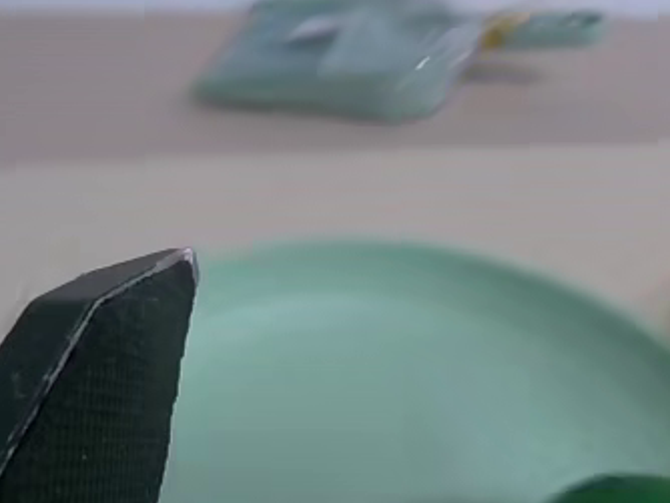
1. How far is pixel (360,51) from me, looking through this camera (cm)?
Approx. 41.1 centimetres.
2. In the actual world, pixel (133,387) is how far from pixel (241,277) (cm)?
Approx. 15.5 centimetres.
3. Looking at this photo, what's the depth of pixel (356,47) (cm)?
Approx. 41.3 centimetres.
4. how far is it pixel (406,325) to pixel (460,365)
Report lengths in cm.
Approx. 2.1 centimetres.
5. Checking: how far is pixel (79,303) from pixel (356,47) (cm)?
Approx. 35.6 centimetres.
